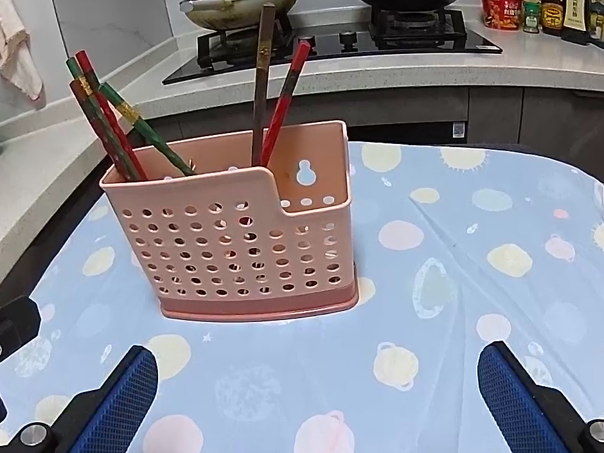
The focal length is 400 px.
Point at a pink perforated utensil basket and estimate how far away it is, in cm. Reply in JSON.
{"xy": [232, 240], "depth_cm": 28.6}
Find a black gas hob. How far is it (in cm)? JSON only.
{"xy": [443, 31], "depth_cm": 83.8}
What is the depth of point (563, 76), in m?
0.638
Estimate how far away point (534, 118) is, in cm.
71.7
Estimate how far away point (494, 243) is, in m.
0.376
